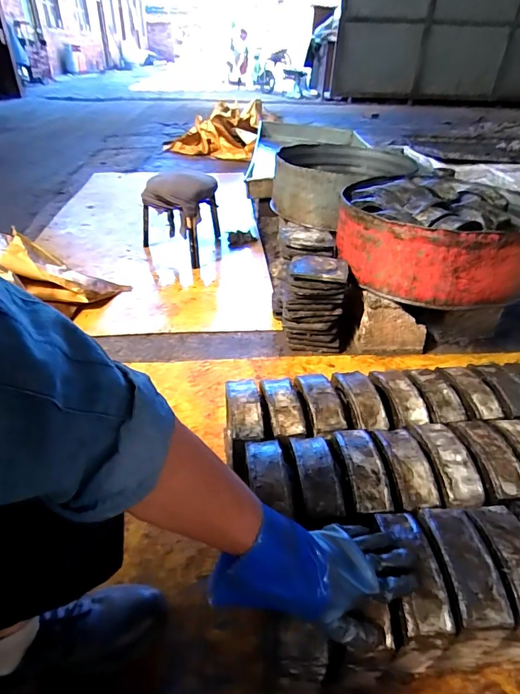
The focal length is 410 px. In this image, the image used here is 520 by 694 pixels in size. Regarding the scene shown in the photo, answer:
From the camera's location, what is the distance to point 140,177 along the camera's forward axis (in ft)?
8.37

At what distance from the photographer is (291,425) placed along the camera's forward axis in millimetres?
757

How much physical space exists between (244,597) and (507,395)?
0.68 meters

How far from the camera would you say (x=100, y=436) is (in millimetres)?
295

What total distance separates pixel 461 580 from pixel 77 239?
75.17 inches

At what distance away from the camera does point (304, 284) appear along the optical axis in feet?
3.66

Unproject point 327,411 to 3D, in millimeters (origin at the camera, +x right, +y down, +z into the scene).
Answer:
(128, 122, 778)

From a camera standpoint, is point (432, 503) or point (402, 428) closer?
point (432, 503)

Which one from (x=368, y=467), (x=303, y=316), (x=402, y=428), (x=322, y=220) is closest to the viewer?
(x=368, y=467)

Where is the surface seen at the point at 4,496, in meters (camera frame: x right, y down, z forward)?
(-0.171, 0.100, 0.269)

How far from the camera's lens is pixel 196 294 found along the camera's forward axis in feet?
5.00

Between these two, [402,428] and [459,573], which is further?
[402,428]

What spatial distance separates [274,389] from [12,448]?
1.981 ft

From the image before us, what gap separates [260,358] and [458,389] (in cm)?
54.3

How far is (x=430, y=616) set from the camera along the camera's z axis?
50.3cm

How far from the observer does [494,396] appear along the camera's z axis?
0.82 metres

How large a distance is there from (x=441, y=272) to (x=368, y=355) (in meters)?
0.31

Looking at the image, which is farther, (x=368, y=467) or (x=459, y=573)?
(x=368, y=467)

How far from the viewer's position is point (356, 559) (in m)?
0.49

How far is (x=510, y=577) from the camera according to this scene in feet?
1.76

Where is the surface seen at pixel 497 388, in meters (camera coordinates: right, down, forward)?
(0.484, 0.084, 0.848)

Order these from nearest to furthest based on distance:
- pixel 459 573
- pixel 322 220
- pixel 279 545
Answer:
1. pixel 279 545
2. pixel 459 573
3. pixel 322 220

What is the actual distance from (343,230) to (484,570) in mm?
904
